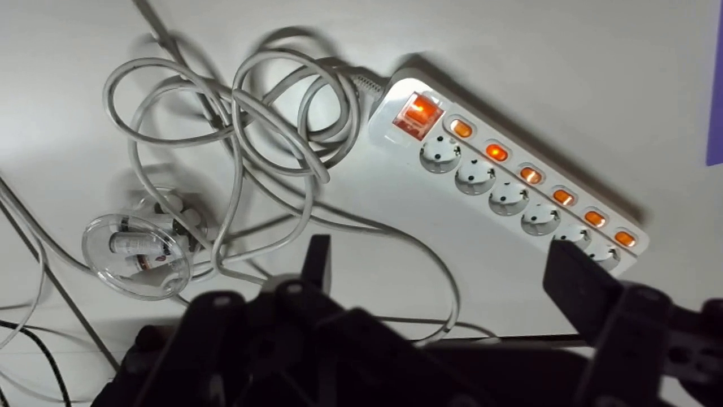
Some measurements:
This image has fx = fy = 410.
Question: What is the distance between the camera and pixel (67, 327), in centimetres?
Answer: approximately 63.3 centimetres

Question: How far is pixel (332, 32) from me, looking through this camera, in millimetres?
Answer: approximately 379 millimetres

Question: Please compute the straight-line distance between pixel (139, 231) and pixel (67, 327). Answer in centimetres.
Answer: approximately 32.7 centimetres

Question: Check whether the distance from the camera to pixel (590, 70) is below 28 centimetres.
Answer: no

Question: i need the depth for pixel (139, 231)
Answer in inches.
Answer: approximately 17.4 inches

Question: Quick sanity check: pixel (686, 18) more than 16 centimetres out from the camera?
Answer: yes

